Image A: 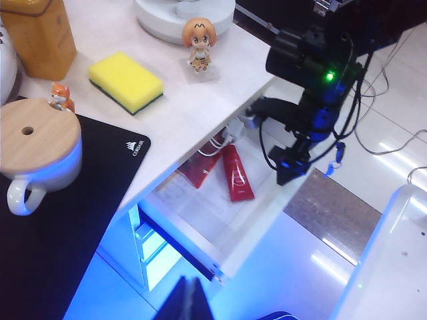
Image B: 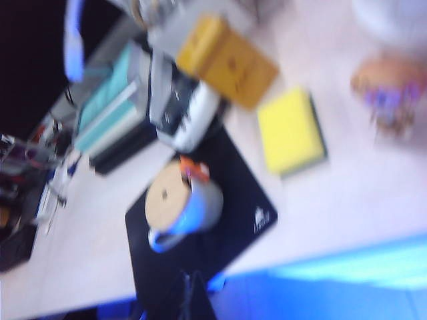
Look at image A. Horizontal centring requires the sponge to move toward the right.
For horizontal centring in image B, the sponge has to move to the left.
